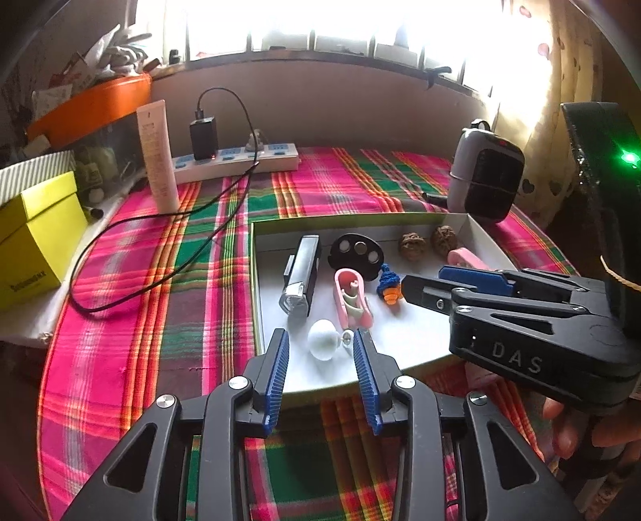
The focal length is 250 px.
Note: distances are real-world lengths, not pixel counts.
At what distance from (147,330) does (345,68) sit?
586 millimetres

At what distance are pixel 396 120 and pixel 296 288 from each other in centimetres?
54.8

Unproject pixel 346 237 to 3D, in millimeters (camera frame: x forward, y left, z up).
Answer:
(211, -23, 30)

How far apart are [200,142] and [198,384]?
34.9 centimetres

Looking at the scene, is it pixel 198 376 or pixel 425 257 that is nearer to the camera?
pixel 198 376

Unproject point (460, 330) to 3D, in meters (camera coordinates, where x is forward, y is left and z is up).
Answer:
(0.078, -0.051, -0.021)

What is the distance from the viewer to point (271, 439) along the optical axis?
4.70 inches

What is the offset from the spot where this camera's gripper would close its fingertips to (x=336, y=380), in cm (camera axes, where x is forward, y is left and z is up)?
(1.7, -1.1, -3.5)

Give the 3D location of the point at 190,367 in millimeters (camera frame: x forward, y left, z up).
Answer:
(145, 90, -66)

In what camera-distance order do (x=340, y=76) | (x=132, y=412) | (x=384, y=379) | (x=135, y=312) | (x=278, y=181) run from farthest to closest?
(x=340, y=76)
(x=278, y=181)
(x=135, y=312)
(x=132, y=412)
(x=384, y=379)

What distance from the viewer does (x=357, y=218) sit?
0.728 ft

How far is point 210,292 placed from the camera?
191 mm

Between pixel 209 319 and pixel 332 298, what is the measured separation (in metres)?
0.10

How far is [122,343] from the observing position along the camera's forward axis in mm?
146

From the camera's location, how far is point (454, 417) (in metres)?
0.06

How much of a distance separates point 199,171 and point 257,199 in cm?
13.1

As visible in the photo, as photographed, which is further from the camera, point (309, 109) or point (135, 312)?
point (309, 109)

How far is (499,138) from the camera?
224 mm

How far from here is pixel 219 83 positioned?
1.236 ft

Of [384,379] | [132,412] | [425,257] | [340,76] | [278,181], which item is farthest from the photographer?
[340,76]

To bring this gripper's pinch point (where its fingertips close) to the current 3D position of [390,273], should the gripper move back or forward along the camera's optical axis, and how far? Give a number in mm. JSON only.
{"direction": "forward", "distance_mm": 61}

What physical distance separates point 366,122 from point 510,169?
0.37m

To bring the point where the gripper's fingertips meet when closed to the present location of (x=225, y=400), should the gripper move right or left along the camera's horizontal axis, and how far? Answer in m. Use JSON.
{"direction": "left", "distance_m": 0.030}

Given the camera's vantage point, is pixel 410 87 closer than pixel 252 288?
No

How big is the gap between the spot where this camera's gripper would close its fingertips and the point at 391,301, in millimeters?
82

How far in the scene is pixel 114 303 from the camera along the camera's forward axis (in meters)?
0.16

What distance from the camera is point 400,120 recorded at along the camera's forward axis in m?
0.50
